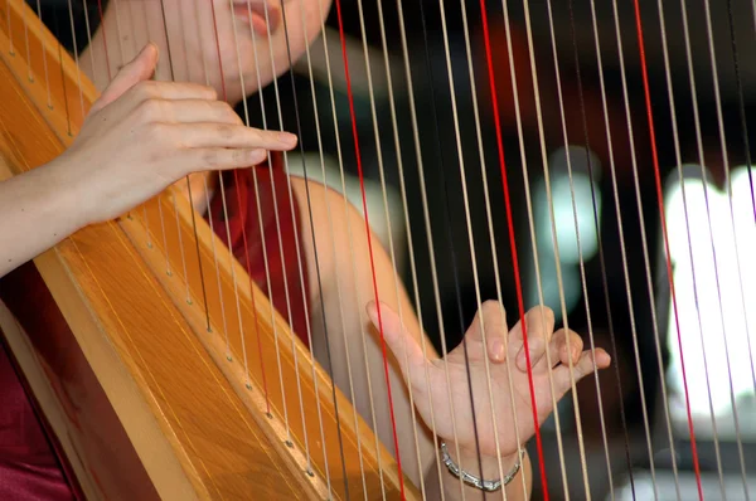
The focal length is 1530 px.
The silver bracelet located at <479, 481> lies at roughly 1138 mm from the camera.
